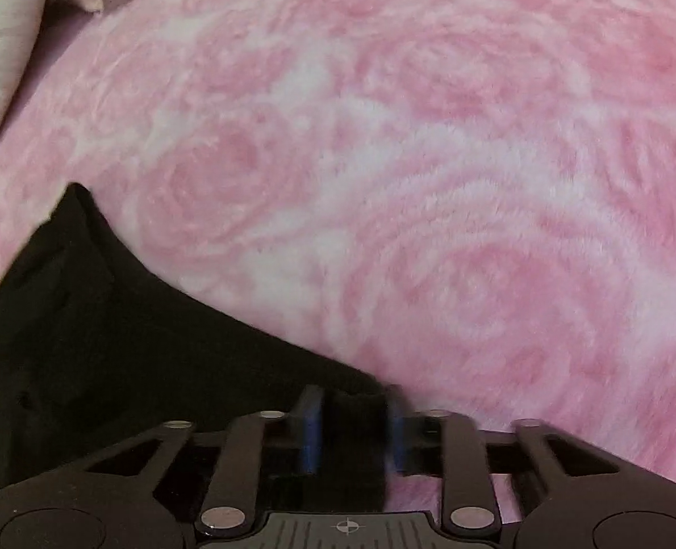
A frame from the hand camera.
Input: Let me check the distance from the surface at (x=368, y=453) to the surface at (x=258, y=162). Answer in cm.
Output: 16.5 cm
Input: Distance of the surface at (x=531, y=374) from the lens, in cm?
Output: 14.1 cm
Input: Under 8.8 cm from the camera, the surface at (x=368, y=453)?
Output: no
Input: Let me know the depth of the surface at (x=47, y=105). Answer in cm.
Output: 41.2 cm
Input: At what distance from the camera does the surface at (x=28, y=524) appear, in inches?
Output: 1.7 in
